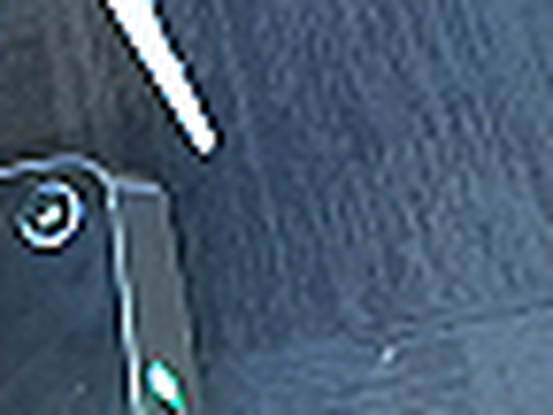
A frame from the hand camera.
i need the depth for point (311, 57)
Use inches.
34.0 in
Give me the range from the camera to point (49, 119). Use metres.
0.875 m
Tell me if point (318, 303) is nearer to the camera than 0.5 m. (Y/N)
N
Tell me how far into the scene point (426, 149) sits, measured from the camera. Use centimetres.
82.7 cm
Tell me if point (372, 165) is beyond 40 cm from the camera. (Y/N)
Y
